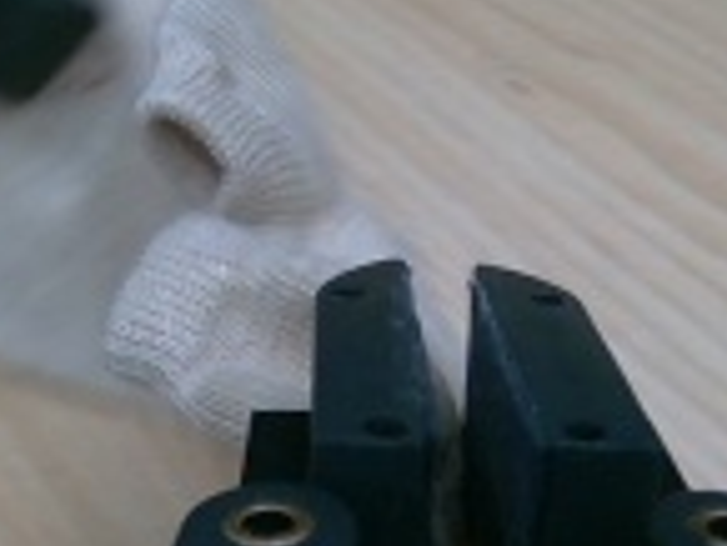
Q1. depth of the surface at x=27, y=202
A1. About 0.180 meters

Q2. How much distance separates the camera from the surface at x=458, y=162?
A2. About 0.230 meters

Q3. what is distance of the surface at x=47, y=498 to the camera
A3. About 0.172 meters

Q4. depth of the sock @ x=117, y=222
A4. About 0.176 meters

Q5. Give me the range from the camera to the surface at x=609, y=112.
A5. About 0.243 meters

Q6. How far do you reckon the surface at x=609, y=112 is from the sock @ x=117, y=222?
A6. About 0.118 meters

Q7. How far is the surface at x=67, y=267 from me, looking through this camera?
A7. About 0.180 meters

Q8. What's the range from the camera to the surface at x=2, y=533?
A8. About 0.167 meters

